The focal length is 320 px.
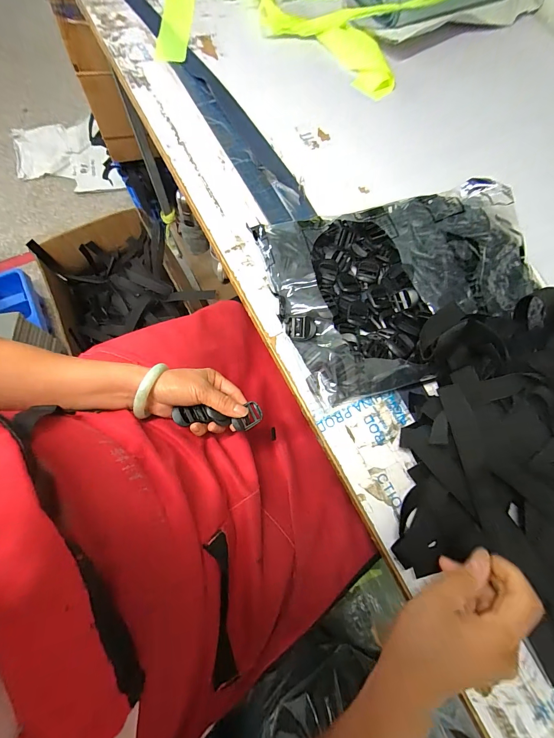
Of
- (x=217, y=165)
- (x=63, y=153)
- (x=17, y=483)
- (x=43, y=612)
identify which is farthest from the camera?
(x=63, y=153)

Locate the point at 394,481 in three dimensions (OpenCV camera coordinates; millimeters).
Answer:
(144, 139, 388)

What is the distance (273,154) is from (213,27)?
0.36 meters

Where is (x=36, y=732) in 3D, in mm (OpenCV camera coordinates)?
(-99, 150, 130)

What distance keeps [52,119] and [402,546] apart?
6.861 feet

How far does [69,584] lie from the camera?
16.9 cm

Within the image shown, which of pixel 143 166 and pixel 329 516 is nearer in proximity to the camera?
pixel 329 516

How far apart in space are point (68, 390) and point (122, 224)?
72.7cm

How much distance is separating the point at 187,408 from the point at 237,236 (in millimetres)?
270

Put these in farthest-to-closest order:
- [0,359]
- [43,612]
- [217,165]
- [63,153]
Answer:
[63,153] > [217,165] > [0,359] > [43,612]

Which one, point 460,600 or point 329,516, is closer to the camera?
point 460,600

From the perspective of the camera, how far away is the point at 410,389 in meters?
0.42

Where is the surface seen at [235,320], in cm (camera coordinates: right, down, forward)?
(-7.0, -8.2, 53.2)

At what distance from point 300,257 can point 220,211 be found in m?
0.17

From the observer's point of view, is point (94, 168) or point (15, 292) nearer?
point (15, 292)

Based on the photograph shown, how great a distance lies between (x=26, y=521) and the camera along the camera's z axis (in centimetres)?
17.0

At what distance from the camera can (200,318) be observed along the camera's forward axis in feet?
1.64

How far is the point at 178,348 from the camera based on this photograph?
46.9 centimetres

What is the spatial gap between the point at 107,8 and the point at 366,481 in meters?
1.00

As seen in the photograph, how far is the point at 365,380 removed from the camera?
39.3 centimetres

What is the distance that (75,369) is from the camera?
1.156 ft

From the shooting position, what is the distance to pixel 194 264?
1091 mm

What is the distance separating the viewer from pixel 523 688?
12.99 inches
